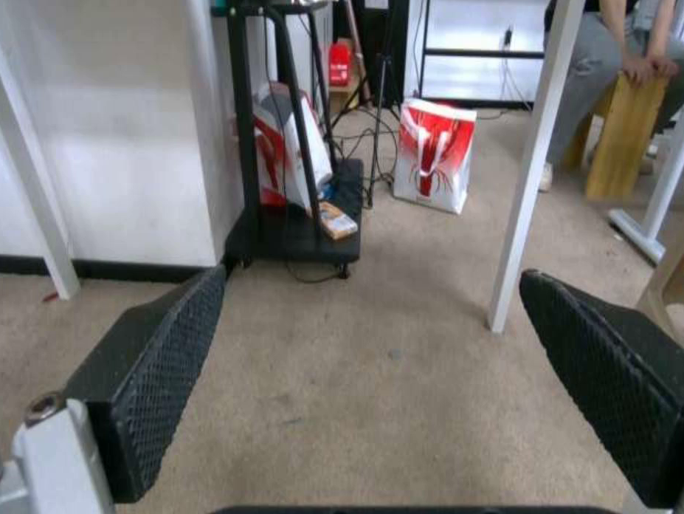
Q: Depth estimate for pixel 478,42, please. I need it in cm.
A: about 265.8 centimetres
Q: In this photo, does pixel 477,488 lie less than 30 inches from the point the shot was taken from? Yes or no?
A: yes
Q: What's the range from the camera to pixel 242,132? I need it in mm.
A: about 1022 millimetres
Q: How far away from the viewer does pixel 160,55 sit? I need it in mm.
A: about 842 millimetres
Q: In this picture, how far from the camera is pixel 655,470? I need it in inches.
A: about 2.8 inches
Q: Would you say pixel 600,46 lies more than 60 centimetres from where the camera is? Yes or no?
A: yes
